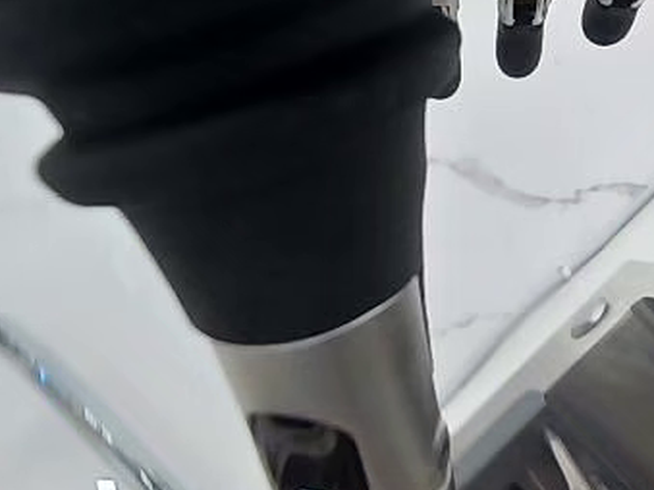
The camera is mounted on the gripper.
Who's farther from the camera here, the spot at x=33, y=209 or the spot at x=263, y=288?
The spot at x=33, y=209, by depth.
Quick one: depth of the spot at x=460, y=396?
43.2 centimetres.
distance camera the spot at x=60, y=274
Estimated at 45.0 centimetres.
